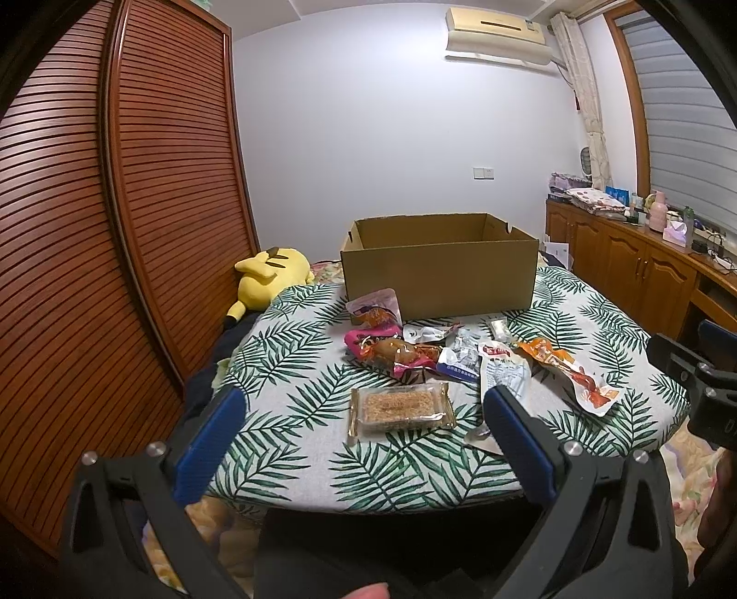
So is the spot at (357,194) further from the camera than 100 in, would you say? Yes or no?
No.
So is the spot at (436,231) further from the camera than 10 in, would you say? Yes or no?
Yes.
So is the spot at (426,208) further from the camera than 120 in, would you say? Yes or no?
No.
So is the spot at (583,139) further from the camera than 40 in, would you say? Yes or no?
Yes.
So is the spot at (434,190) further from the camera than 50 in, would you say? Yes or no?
Yes.
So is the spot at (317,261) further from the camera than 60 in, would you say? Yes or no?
Yes.
